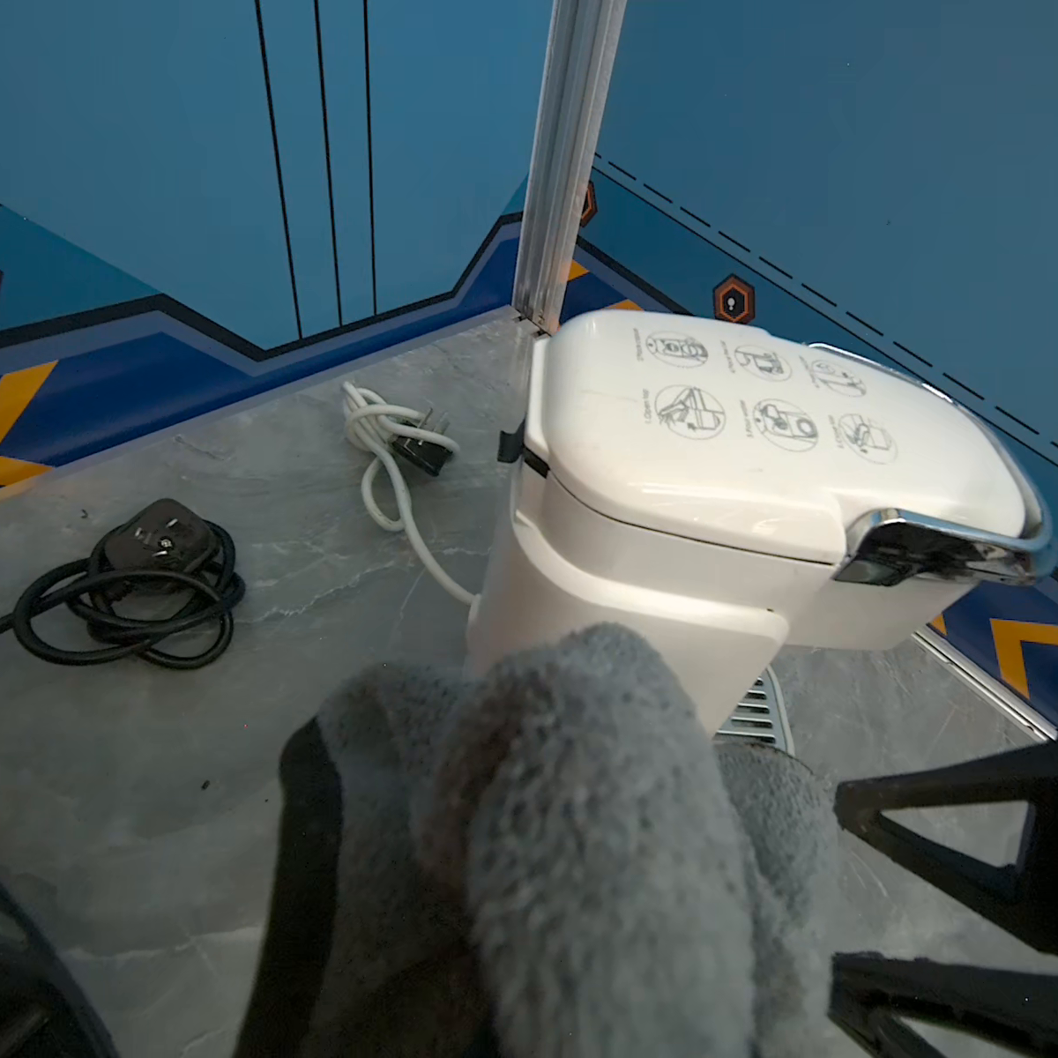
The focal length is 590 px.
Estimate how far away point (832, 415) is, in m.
0.208
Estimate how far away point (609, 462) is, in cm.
17.8
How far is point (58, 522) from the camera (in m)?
0.361
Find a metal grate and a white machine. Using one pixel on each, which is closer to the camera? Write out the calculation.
Metal grate: at (756, 721), depth ≈ 40.0 cm
White machine: at (756, 497), depth ≈ 18.2 cm
Comparison: 18.2 < 40.0
Closer: white machine
